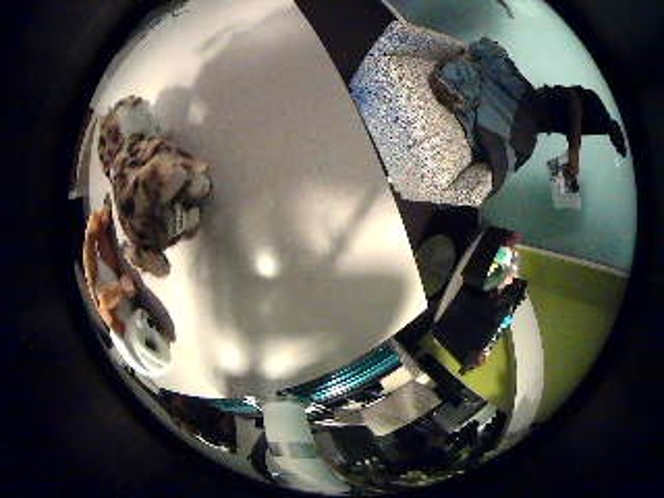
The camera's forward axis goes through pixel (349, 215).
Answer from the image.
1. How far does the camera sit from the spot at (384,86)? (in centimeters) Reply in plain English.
Along the camera's viewing axis, the spot at (384,86) is 55.2 cm out.
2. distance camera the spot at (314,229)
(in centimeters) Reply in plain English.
The spot at (314,229) sits 13.3 cm from the camera.
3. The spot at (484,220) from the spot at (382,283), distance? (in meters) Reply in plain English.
The distance from the spot at (484,220) to the spot at (382,283) is 1.974 m.
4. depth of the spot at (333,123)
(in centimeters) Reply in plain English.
From the lens, the spot at (333,123) is about 12.8 cm away.
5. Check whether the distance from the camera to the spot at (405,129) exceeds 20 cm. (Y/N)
Y.
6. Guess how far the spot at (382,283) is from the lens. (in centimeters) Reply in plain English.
The z-distance from the camera to the spot at (382,283) is 16.5 cm.
